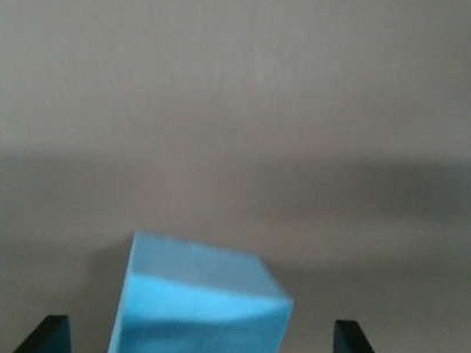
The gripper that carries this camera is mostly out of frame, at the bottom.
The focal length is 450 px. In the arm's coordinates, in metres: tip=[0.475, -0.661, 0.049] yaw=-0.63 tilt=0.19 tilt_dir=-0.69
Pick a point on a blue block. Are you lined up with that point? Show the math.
Blue block: pixel (193, 351)
Spot straight below the gripper: (202, 345)
Gap right in the image ≈ -0.004 m
Gap up in the image ≈ 0.002 m
Image right, in the arm's axes = (cos(yaw), sin(yaw)) = (cos(-0.63), sin(-0.63)) = (0.808, -0.589)
Image up, in the arm's axes = (-sin(yaw), cos(yaw)) = (0.589, 0.808)
Move = gap right × image right + gap up × image up = -0.004 × (0.808, -0.589) + 0.002 × (0.589, 0.808) = (-0.002, 0.004) m
New position = tip + move = (0.475, -0.661) + (-0.002, 0.004) = (0.473, -0.657) m
Length of the move = √((-0.002)² + 0.004²) = 0.004 m
Lined up (within 0.02 m)? 0.004 < 0.02, so yes
